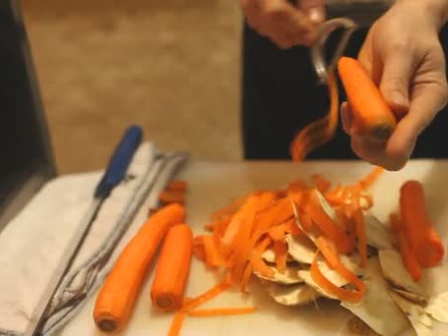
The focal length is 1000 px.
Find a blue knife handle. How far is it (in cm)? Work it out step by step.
Position in the image: (119, 161)
Edges: (99, 197), (139, 126)
Span in pixels = sqrt((139 - 99)^2 + (197 - 126)^2) = 81 px
Real span: about 10.2 cm
Depth = focal length * real span / span in pixels = 1000 * 10.2 / 81 = 125.9 cm
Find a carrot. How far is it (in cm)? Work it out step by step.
Position in the image: (133, 270)
Edges: (99, 328), (173, 203)
Span in pixels = sqrt((173 - 99)^2 + (328 - 203)^2) = 145 px
Real span: about 15.4 cm
Depth = focal length * real span / span in pixels = 1000 * 15.4 / 145 = 106.2 cm
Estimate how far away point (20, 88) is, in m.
1.518
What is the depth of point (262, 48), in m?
1.309
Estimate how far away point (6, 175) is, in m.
1.370
